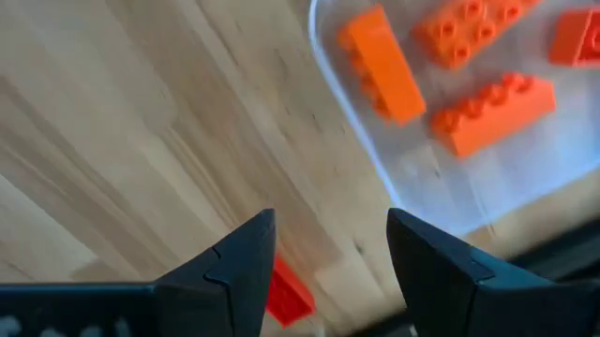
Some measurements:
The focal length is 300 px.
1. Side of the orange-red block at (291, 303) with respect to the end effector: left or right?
left
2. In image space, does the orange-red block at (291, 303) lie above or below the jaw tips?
below
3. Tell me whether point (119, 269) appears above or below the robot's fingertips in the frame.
below
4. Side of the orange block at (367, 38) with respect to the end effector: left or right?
right
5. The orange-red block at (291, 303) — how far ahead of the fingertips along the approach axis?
9.9 centimeters
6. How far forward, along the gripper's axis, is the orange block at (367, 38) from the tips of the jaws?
7.6 centimeters
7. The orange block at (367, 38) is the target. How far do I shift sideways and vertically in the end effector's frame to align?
right 2.2 centimeters, up 6.4 centimeters
